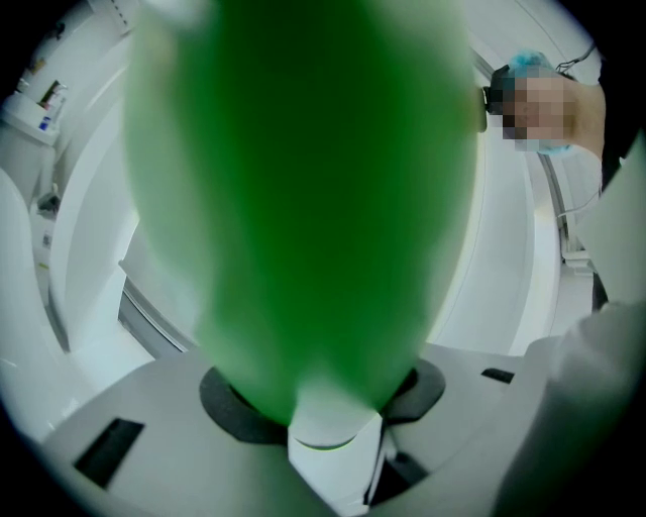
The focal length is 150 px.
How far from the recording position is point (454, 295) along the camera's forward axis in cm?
30.4

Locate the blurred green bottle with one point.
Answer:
(302,201)
